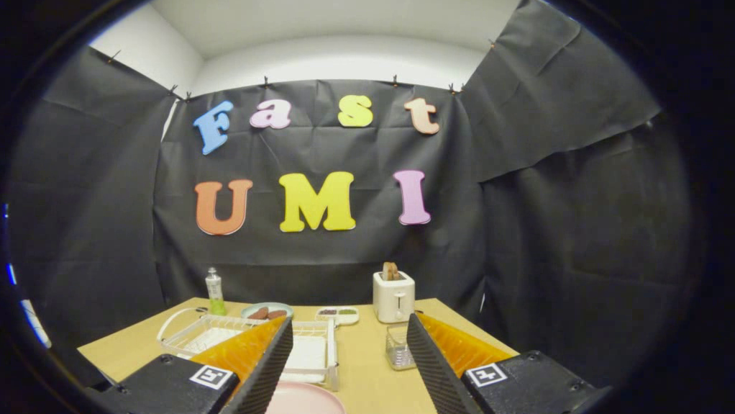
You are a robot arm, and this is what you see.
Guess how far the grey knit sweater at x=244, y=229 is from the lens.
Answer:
No grey knit sweater in this image.
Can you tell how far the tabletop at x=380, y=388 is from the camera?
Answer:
Approximately 32.2 cm.
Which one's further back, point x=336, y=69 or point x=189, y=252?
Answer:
Point x=336, y=69.
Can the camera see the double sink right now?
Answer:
Nope.
